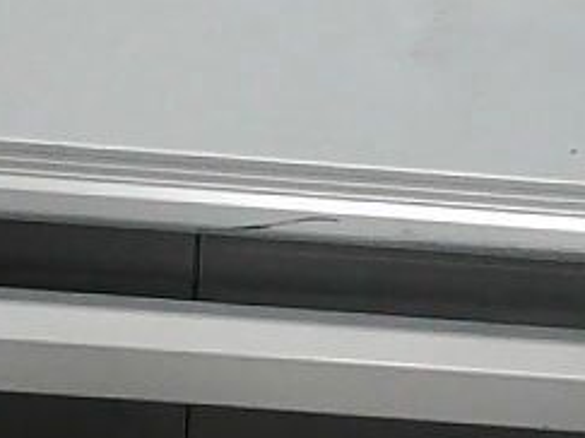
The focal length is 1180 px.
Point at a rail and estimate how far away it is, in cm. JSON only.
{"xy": [229, 181], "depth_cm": 27.3}
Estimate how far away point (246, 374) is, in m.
0.291
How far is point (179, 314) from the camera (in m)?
0.294
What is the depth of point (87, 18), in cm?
25.1
